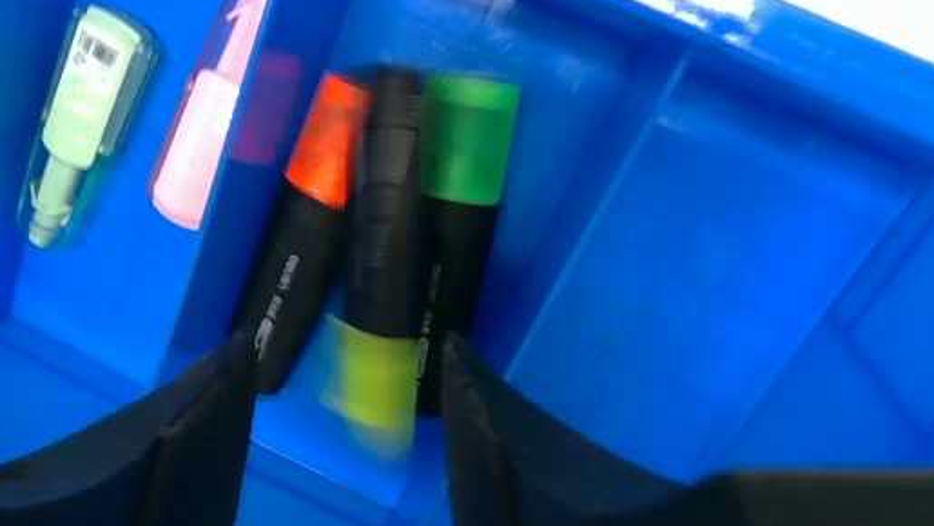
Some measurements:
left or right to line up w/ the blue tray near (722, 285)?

Right, that's it.

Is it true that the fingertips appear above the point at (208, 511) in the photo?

Yes.

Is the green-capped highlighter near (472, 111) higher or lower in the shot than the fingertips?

In the shot, the green-capped highlighter near (472, 111) appears higher than the fingertips.

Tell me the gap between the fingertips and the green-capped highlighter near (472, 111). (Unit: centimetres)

I estimate 7.6 cm.

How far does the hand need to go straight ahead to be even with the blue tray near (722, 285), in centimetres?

4.4 cm in the pointing direction.

